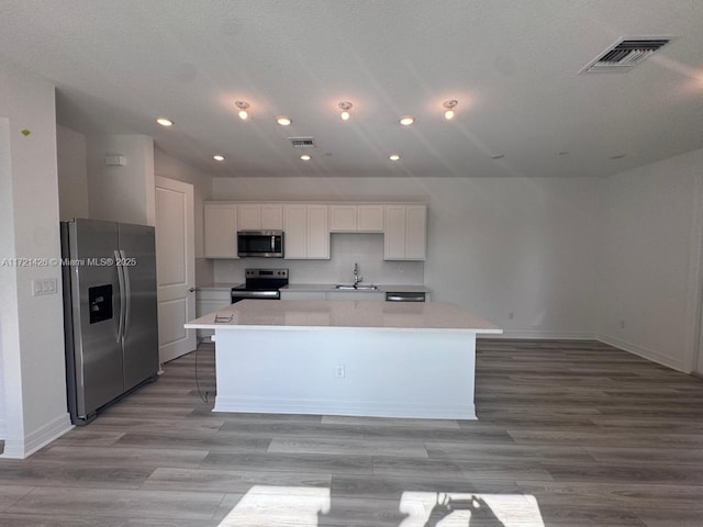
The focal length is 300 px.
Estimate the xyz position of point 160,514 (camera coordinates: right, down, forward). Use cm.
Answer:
(-107, 141, 171)

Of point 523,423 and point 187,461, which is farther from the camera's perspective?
point 523,423

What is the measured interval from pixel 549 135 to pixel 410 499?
3609 mm

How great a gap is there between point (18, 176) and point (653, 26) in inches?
162

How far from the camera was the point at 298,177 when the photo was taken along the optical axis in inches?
208

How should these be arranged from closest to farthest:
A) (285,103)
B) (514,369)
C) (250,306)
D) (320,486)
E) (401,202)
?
(320,486) < (285,103) < (250,306) < (514,369) < (401,202)

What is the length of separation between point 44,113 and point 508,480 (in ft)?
13.9

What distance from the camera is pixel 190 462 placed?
211 cm

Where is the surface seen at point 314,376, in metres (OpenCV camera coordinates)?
(-0.34, 1.04, 2.79)

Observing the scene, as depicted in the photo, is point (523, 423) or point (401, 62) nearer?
point (401, 62)

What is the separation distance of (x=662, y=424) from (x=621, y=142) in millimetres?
2916

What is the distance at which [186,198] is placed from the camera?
13.6 feet

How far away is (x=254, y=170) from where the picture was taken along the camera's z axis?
4883mm

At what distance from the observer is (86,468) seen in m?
2.05

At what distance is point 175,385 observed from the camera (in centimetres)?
329

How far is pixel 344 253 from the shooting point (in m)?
5.31

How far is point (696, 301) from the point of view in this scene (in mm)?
3732

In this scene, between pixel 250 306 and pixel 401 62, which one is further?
pixel 250 306

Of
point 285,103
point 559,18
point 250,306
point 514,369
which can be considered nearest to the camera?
point 559,18

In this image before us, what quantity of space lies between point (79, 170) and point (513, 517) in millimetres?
4881

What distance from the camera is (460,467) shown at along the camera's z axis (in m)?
2.10

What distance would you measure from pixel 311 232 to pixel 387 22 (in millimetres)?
3542

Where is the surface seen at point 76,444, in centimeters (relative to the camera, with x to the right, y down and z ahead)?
(-209, 137, 230)
